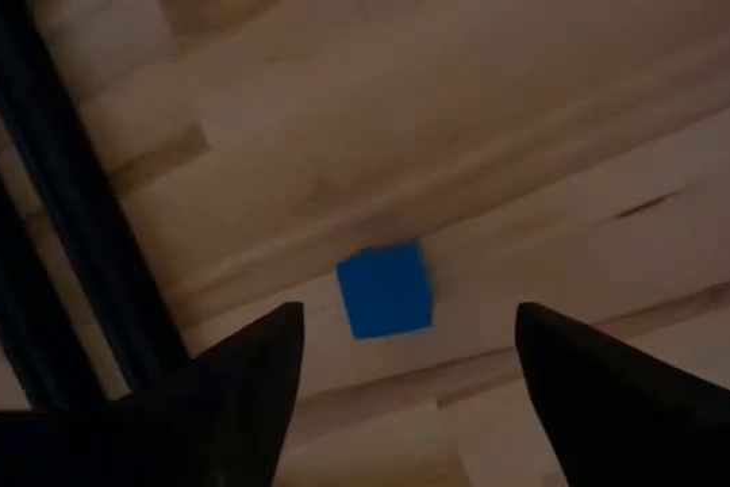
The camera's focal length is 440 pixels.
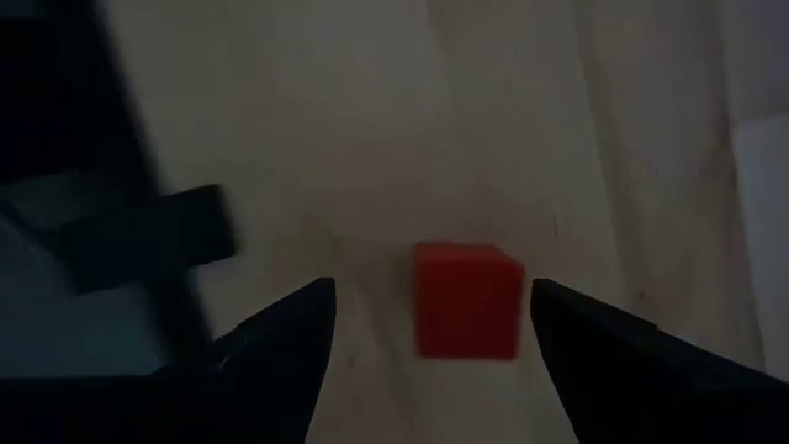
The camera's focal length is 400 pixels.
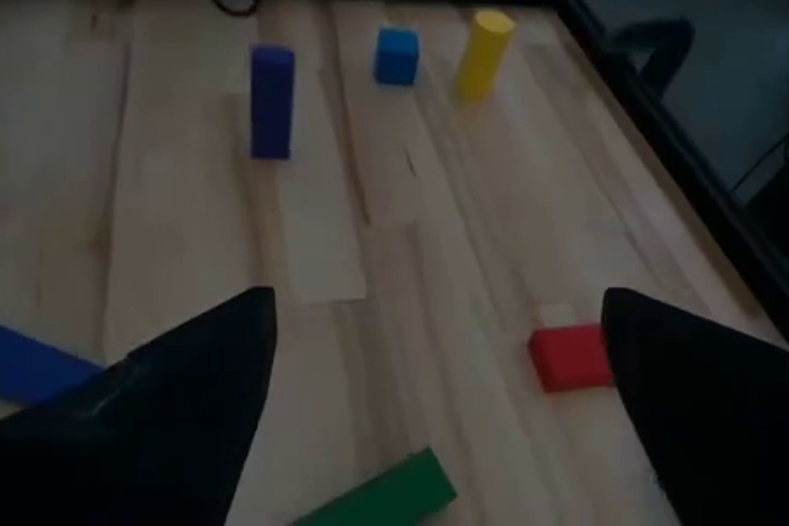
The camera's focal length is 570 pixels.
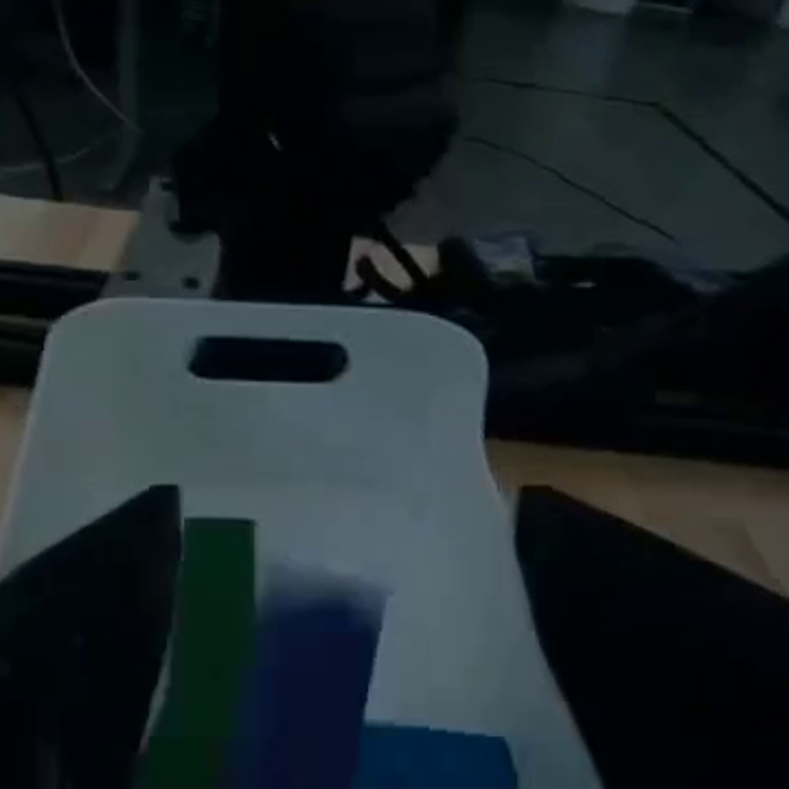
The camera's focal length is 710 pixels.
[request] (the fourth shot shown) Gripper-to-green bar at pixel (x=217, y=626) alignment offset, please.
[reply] 0.031 m to the left / 0.069 m down
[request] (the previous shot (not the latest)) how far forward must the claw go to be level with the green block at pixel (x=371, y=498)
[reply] approx. 0.080 m
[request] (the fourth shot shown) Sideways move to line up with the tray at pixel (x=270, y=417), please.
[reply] 0.018 m to the left
